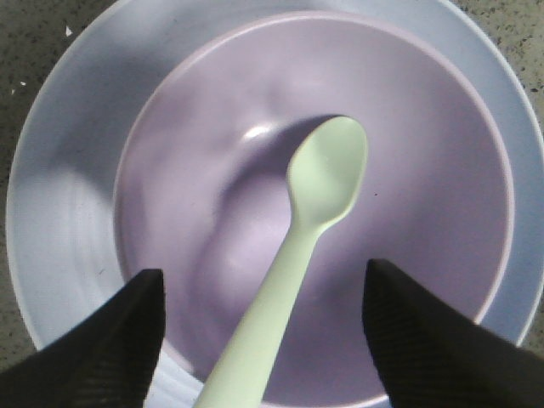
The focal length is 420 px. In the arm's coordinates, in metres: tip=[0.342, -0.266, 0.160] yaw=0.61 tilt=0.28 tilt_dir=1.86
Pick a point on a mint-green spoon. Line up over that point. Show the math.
Mint-green spoon: at (325, 170)
Where the gripper would land: (244, 233)
Gap right in the image ~ 0.034 m
Gap up in the image ~ 0.031 m
Image right, in the arm's axes = (cos(yaw), sin(yaw)) = (cos(0.61), sin(0.61)) = (0.820, 0.573)
Image up, in the arm's axes = (-sin(yaw), cos(yaw)) = (-0.573, 0.820)
Move = gap right * image right + gap up * image up = 0.034 * (0.820, 0.573) + 0.031 * (-0.573, 0.820) = (0.010, 0.045) m
Target = tip + move = (0.342, -0.266) + (0.010, 0.045) = (0.352, -0.221) m
Length of the move = sqrt(0.010**2 + 0.045**2) = 0.046 m
Already lined up (within 0.02 m)? 0.046 >= 0.02, so no
